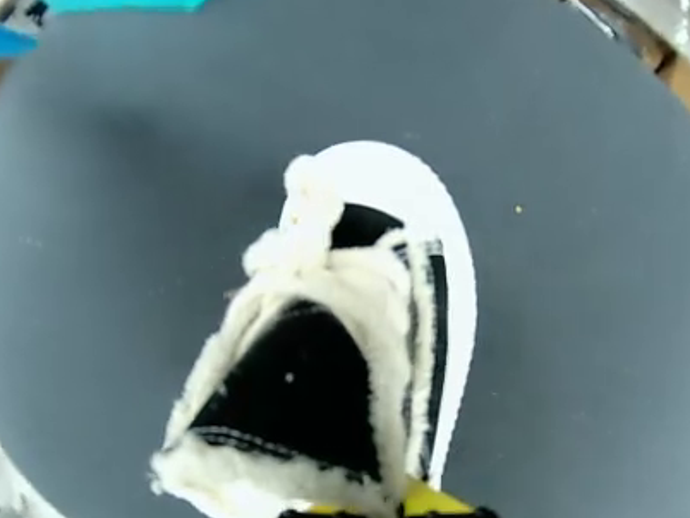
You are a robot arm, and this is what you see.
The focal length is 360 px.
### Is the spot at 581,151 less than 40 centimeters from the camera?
Yes

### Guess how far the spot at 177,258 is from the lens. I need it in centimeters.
22.3

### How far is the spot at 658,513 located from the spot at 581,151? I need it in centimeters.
32.9

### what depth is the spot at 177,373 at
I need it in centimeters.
21.1

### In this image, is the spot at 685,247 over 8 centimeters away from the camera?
Yes

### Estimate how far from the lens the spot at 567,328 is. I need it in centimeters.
20.1

